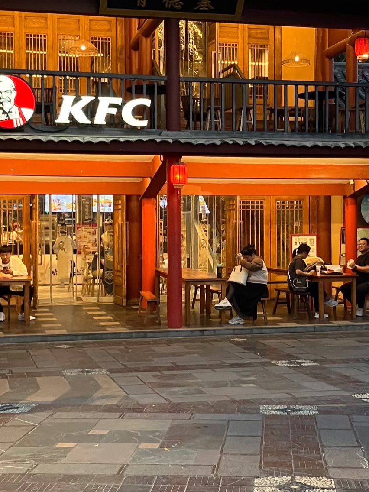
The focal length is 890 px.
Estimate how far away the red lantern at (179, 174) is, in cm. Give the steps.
Edge pixels: (179, 163), (179, 188)
Physical span ≈ 37.5 cm
Span in pixels = 188 − 163 = 25 px
Distance = focal length × physical span ÷ span in pixels = 890 × 37.5 ÷ 25 = 1335.0 cm
